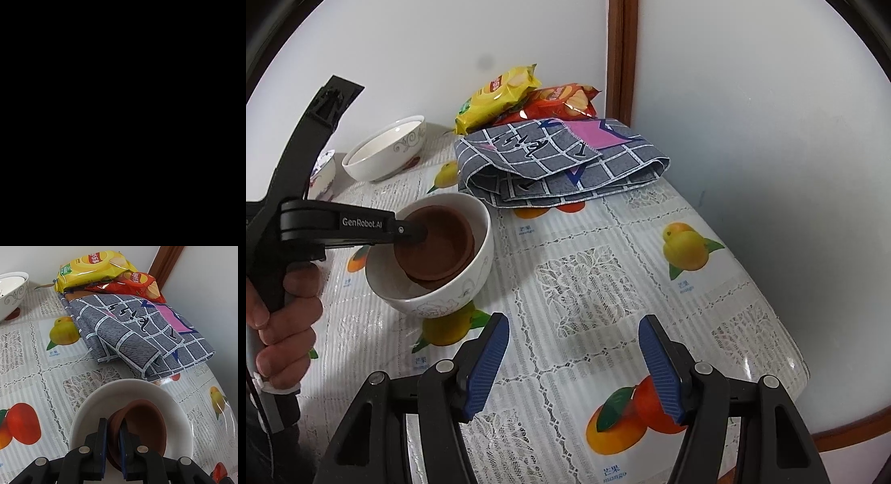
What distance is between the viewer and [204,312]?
1.282 feet

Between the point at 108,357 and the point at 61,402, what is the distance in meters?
0.088

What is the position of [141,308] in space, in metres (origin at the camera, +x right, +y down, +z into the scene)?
(0.044, -0.113, 0.262)

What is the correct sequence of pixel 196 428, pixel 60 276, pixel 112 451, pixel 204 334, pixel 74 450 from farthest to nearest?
pixel 204 334 > pixel 60 276 > pixel 196 428 > pixel 112 451 > pixel 74 450

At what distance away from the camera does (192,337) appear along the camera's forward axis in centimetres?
28.3

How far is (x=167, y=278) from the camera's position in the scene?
1.504 feet

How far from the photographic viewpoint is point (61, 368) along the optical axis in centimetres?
18.4

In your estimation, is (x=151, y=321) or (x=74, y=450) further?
(x=151, y=321)

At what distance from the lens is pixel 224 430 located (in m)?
0.215

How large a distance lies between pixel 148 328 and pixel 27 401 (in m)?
0.232

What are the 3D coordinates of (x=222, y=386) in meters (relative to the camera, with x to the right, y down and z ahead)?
(0.363, 0.057, 0.390)

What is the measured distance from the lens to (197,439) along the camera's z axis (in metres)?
0.184

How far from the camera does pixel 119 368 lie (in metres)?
0.209

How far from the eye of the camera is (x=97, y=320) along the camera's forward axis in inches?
7.29

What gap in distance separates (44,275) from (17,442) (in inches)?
16.06

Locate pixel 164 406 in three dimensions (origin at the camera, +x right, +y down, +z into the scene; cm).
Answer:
(5.1, 4.3, 14.2)

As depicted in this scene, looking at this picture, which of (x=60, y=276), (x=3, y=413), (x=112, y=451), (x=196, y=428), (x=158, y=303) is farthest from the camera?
(x=158, y=303)

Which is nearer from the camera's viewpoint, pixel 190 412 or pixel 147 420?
pixel 147 420

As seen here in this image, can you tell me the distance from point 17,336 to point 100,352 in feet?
0.493

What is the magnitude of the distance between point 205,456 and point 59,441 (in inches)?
9.16

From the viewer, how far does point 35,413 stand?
0.138m

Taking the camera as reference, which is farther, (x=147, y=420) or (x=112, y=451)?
(x=147, y=420)

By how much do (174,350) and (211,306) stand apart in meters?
0.299
